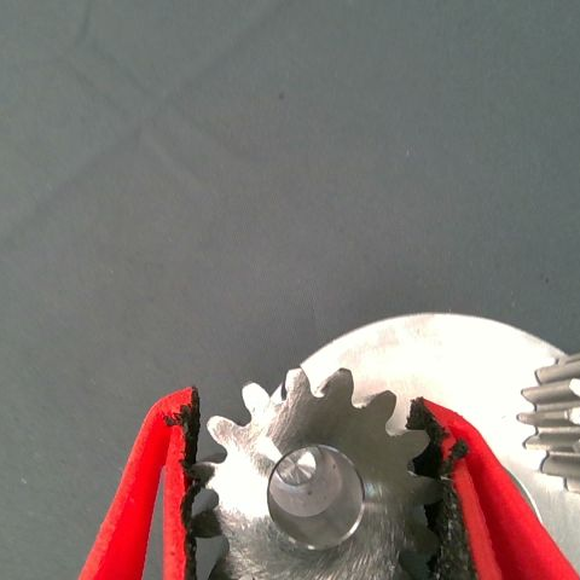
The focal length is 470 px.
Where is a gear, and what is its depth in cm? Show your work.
Pixel: (320, 498)
Edge pixels: (197, 474), (412, 474)
Size in the image = 412 − 197 = 215 px
Actual size ≈ 3.5 cm
Distance = focal length × actual size ÷ size in the image = 470 × 3.5 ÷ 215 = 7.7 cm
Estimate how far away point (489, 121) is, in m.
0.18
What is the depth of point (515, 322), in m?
0.16
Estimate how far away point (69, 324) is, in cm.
16.4
